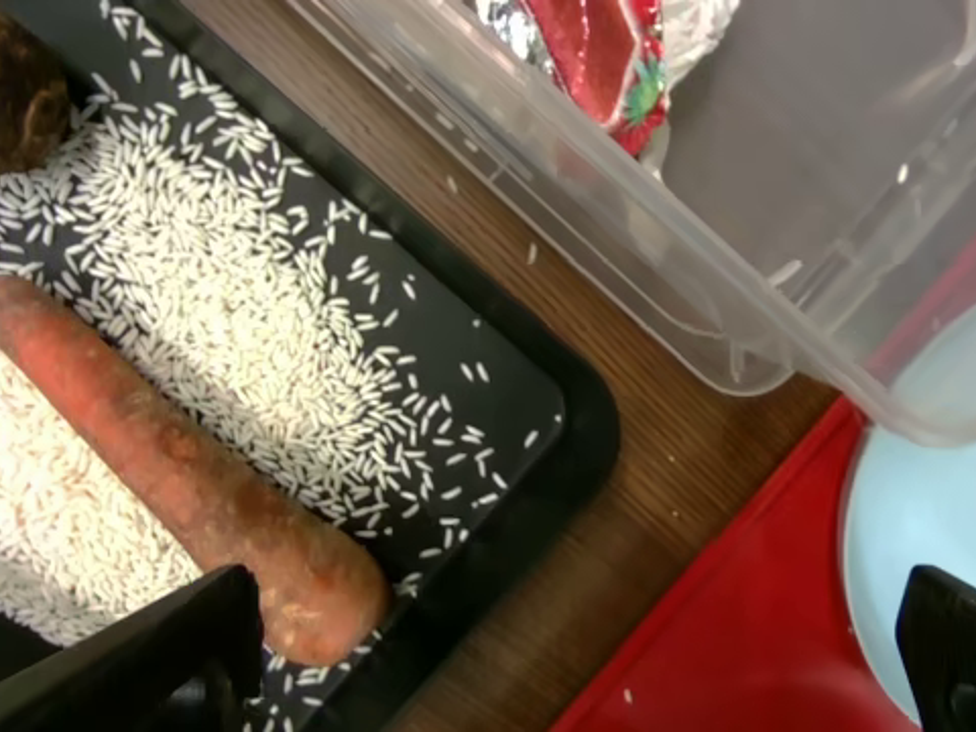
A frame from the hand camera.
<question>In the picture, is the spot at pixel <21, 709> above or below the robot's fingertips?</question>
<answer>Below</answer>
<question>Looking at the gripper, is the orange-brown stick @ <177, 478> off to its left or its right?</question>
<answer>Left</answer>
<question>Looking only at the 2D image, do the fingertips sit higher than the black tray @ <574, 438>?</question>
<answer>Nope</answer>
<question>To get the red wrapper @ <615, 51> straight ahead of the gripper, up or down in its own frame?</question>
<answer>Up</answer>
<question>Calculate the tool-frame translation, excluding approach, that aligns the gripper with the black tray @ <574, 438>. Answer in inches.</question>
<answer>0.1 inches left, 1.9 inches down</answer>
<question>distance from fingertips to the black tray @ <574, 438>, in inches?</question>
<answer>Roughly 5.1 inches</answer>
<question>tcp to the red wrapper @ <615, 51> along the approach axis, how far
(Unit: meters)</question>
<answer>Roughly 0.127 meters</answer>
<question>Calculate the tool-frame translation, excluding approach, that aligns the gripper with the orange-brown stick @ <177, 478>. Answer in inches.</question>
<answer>4.5 inches left, 1.4 inches down</answer>
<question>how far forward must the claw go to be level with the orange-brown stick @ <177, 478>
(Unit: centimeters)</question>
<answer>Roughly 8.0 centimeters</answer>
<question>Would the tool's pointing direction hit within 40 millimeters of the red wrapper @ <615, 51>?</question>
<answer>Nope</answer>
